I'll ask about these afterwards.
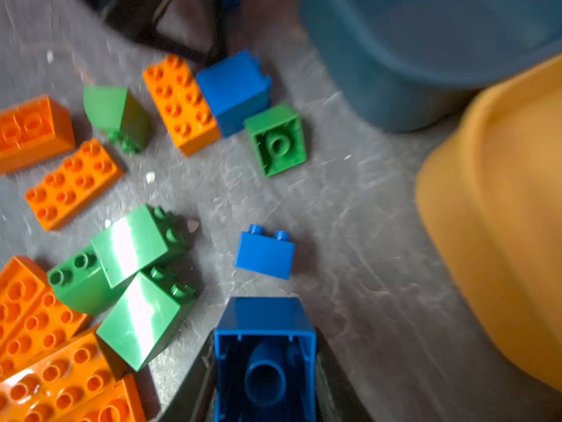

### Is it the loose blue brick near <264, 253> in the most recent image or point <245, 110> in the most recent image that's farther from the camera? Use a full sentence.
Depth comparison of the loose blue brick near <264, 253> in the most recent image and point <245, 110> in the most recent image: the farther is point <245, 110> in the most recent image.

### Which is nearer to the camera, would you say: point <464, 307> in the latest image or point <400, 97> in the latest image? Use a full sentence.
Of point <464, 307> in the latest image and point <400, 97> in the latest image, nearest the camera position is point <400, 97> in the latest image.

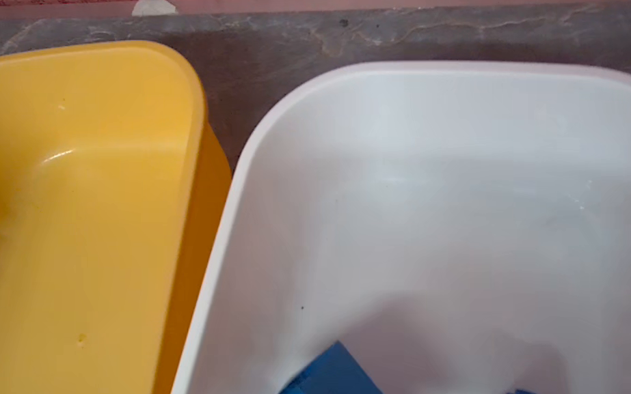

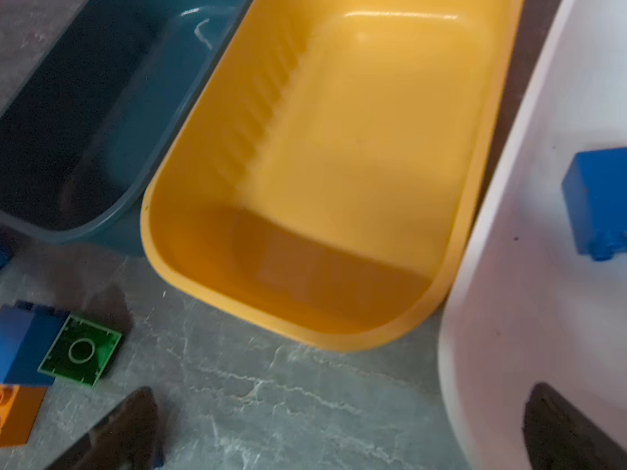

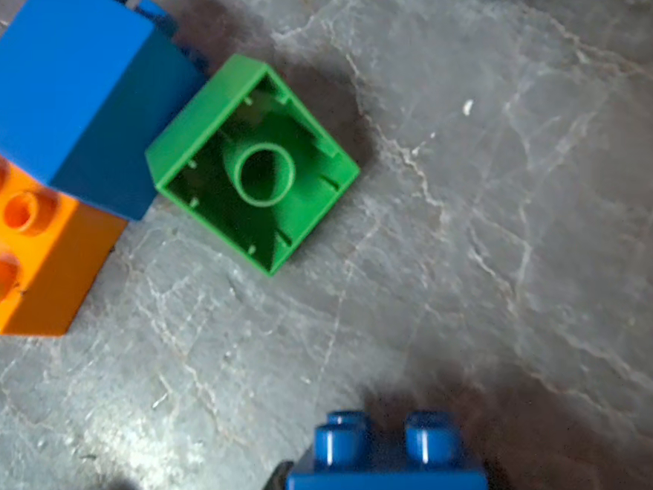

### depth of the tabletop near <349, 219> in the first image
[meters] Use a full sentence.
The distance from the camera to the tabletop near <349, 219> in the first image is 0.18 meters.

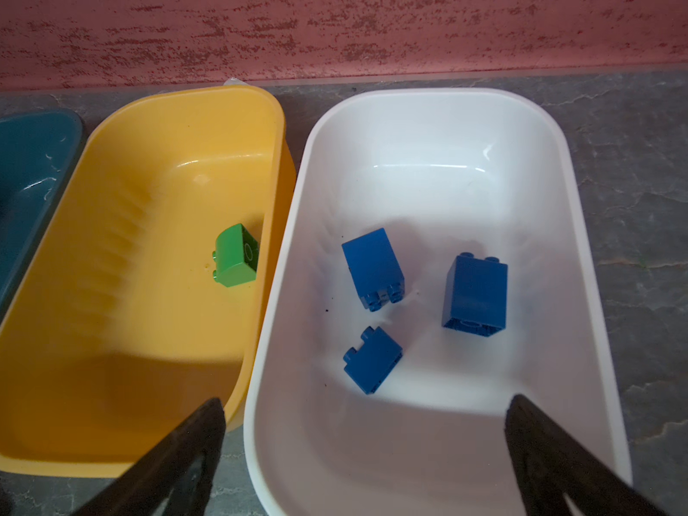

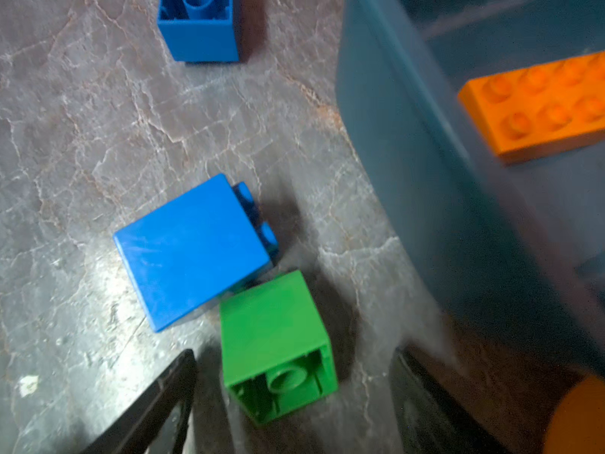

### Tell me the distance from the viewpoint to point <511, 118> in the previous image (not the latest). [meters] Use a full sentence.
The estimated depth of point <511, 118> in the previous image (not the latest) from the camera is 0.19 meters.

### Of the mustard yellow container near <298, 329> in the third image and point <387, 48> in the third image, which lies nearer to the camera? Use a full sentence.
When the mustard yellow container near <298, 329> in the third image and point <387, 48> in the third image are compared by distance to the camera, the closer is the mustard yellow container near <298, 329> in the third image.

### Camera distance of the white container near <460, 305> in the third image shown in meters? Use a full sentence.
Looking through the camera, the white container near <460, 305> in the third image shown is about 0.14 meters away.

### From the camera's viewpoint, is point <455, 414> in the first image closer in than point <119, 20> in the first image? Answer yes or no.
No.

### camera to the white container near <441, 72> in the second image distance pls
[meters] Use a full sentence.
The white container near <441, 72> in the second image lies at roughly 0.18 meters from the camera.

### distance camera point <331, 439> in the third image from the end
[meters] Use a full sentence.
The picture puts point <331, 439> in the third image from the end at a depth of 0.09 meters.

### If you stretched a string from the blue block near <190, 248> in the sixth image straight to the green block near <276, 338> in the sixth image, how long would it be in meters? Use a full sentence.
A string stretched from the blue block near <190, 248> in the sixth image to the green block near <276, 338> in the sixth image would measure 0.04 meters.

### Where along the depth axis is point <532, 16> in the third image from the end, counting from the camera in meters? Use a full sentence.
As far as I can tell, point <532, 16> in the third image from the end is 0.12 meters from the camera.

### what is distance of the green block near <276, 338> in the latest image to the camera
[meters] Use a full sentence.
Looking through the camera, the green block near <276, 338> in the latest image is about 0.08 meters away.

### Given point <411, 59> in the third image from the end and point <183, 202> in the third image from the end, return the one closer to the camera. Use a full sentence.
Checking point <411, 59> in the third image from the end against point <183, 202> in the third image from the end, the one with less depth is point <183, 202> in the third image from the end.

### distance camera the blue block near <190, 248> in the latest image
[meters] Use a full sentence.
From the lens, the blue block near <190, 248> in the latest image is about 0.08 meters away.

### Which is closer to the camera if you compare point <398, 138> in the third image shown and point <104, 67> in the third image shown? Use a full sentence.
Looking at point <398, 138> in the third image shown and point <104, 67> in the third image shown, the camera sits closer to point <398, 138> in the third image shown.

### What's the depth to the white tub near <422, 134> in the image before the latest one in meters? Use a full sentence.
The white tub near <422, 134> in the image before the latest one has a depth from the camera of 0.22 meters.

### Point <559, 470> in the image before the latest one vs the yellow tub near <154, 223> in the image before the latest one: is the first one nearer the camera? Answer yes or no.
Yes.

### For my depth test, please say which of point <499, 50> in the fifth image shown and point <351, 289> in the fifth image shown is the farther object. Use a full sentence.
Between point <351, 289> in the fifth image shown and point <499, 50> in the fifth image shown, the one that lies farther from the camera is point <499, 50> in the fifth image shown.

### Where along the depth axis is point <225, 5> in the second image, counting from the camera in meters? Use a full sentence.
The estimated depth of point <225, 5> in the second image from the camera is 0.33 meters.

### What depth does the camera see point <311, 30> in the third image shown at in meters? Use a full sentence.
The distance between the lens and point <311, 30> in the third image shown is 0.28 meters.

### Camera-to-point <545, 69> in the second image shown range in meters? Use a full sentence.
Relative to the camera, point <545, 69> in the second image shown sits at a depth of 0.17 meters.

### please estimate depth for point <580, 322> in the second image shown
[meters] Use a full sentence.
Relative to the camera, point <580, 322> in the second image shown sits at a depth of 0.19 meters.

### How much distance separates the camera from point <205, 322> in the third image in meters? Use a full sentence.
The camera sees point <205, 322> in the third image at a depth of 0.24 meters.

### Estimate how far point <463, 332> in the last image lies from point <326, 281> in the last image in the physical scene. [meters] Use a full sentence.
The actual distance between point <326, 281> in the last image and point <463, 332> in the last image is close to 0.06 meters.

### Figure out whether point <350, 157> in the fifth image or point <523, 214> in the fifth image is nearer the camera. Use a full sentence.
Of point <523, 214> in the fifth image and point <350, 157> in the fifth image, the one in front from the camera's view is point <523, 214> in the fifth image.

